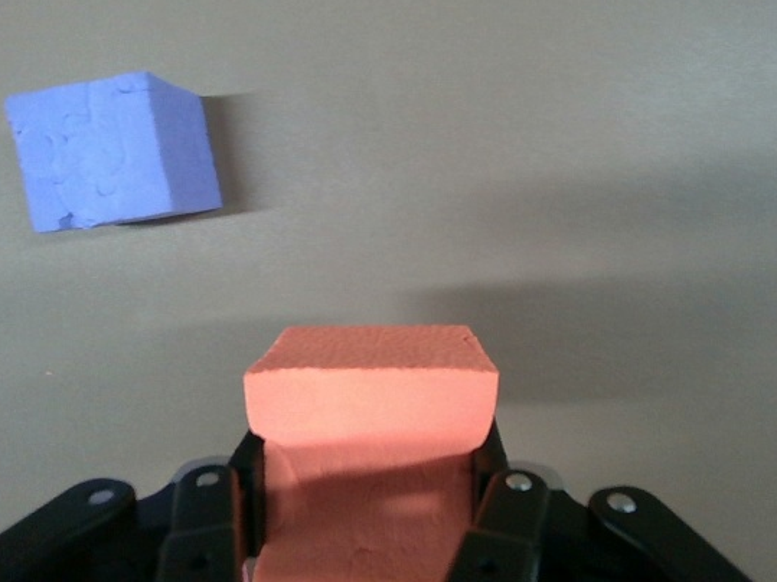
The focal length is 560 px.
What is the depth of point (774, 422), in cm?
29.4
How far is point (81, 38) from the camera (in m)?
0.282
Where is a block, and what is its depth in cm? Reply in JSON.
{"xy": [114, 150], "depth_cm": 22.8}
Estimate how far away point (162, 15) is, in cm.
28.0
